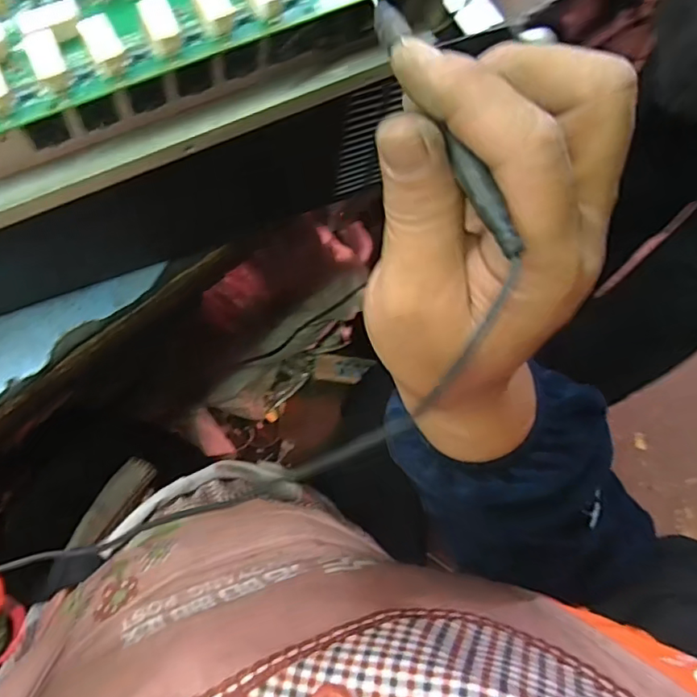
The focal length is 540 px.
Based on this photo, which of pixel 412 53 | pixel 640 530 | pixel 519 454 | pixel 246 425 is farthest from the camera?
pixel 246 425

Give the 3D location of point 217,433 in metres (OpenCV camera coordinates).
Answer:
(-0.289, 0.185, 1.145)

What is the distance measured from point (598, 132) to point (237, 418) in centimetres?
111.4

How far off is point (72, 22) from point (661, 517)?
141.5cm

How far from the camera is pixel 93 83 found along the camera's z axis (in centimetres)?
22.0

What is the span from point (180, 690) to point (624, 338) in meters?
0.877

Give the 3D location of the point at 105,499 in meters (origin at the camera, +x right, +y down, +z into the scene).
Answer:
(-0.286, 0.178, 0.602)

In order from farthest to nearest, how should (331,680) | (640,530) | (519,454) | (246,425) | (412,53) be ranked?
1. (246,425)
2. (640,530)
3. (519,454)
4. (331,680)
5. (412,53)

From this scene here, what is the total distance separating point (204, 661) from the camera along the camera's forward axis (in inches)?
8.84

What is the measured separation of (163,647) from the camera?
0.239 m

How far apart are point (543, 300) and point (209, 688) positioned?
19.5 cm

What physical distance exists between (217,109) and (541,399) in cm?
22.3

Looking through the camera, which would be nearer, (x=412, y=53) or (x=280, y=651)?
(x=412, y=53)

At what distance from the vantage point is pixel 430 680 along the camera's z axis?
206mm

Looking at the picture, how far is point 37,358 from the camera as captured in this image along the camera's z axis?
383 millimetres

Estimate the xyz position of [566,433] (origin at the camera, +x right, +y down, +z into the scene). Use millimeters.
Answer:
(105, 42, 286)

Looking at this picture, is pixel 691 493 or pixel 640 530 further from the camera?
pixel 691 493

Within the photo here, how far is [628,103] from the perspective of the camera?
0.165m

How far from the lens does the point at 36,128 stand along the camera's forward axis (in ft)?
0.773

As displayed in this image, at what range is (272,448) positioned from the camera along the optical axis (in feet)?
3.997

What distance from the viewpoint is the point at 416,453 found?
29.8 cm

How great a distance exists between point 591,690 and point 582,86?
0.215m
